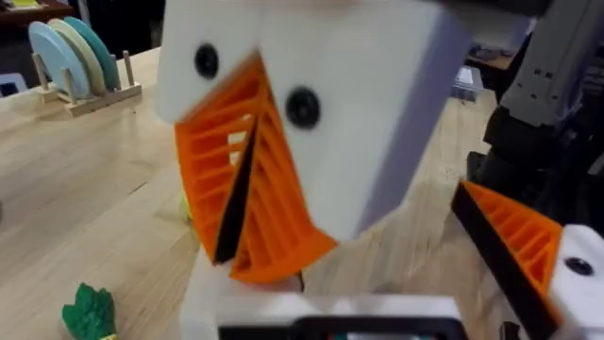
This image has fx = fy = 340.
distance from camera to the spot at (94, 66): 50 cm
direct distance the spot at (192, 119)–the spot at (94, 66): 47 cm
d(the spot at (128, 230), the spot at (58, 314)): 10 cm
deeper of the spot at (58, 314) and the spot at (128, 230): the spot at (128, 230)
